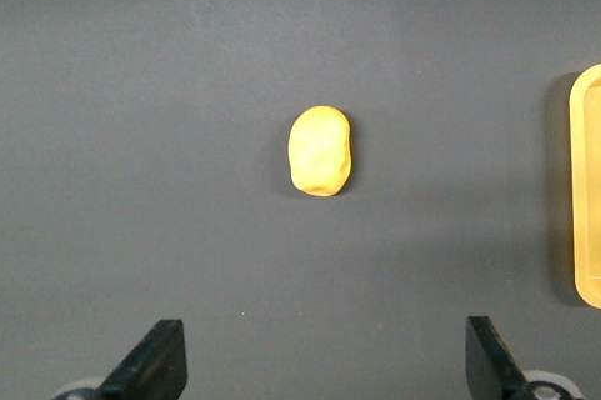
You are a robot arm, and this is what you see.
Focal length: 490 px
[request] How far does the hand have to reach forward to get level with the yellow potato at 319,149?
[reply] 32.4 centimetres or so.
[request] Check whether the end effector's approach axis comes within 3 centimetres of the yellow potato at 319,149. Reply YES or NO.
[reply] NO.
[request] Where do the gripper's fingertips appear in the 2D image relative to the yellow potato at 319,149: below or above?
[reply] The gripper's fingertips appear below the yellow potato at 319,149 in the 2D image.
